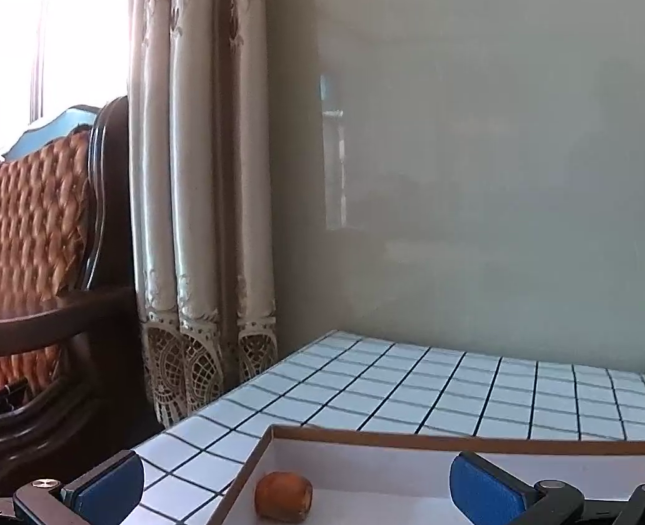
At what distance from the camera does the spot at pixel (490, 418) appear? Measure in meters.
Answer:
approx. 0.384 m
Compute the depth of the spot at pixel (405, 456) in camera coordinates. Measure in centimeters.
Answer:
approx. 26.5 cm
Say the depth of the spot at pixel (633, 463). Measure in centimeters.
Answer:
approx. 23.6 cm
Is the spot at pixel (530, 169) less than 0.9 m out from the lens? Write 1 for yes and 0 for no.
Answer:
1
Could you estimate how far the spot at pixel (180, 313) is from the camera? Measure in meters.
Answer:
approx. 0.604 m
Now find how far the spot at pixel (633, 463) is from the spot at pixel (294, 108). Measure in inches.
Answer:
approx. 24.1 in
